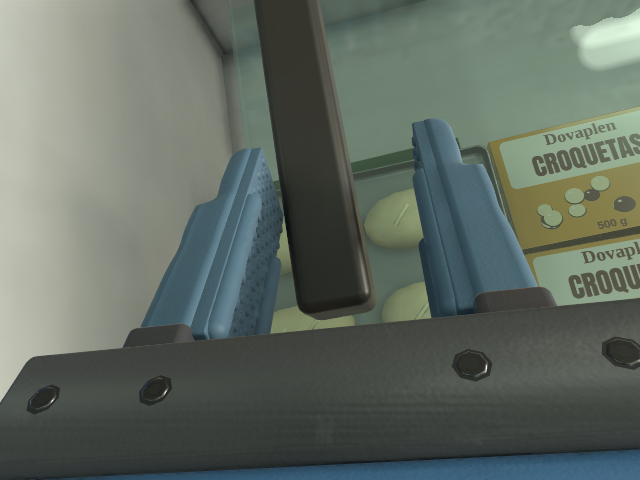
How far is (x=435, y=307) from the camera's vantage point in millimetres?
112

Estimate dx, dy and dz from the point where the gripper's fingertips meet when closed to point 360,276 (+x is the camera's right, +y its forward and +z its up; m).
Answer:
(0.005, -0.007, -0.032)

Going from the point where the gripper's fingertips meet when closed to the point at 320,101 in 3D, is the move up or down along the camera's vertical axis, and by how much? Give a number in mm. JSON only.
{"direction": "up", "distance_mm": 26}

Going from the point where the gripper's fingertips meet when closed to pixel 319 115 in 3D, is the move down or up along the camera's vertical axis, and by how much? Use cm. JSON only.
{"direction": "up", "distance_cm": 2.1}

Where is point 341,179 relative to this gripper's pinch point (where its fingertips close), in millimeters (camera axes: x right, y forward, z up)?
(0, 2, -2)

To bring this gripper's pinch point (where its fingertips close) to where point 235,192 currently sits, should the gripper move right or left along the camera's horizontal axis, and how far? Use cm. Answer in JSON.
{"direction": "left", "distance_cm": 3.0}

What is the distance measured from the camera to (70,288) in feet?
0.977

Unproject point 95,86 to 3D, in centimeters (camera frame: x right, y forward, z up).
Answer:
(-17.7, 37.3, 12.1)

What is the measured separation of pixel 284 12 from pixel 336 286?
0.341 ft

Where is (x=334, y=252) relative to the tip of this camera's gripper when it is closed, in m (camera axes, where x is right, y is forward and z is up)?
(-0.003, -0.004, -0.025)

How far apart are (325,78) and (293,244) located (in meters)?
0.060

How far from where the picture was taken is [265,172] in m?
0.144

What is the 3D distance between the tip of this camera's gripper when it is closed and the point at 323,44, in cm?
5.3

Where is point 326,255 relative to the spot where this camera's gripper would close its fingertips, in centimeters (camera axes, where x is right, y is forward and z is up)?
(-0.5, -0.4, -2.6)

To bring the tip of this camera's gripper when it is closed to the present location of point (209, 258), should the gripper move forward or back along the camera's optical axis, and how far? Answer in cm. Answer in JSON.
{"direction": "back", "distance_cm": 4.7}

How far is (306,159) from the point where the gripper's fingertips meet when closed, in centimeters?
1.4

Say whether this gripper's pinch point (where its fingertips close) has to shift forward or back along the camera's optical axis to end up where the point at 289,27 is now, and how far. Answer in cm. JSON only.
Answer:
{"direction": "forward", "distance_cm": 2.0}

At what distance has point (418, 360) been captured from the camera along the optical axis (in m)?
0.062

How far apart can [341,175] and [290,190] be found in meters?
0.017

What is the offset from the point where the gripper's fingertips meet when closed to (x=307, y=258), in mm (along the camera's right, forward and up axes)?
(-11, -3, -27)
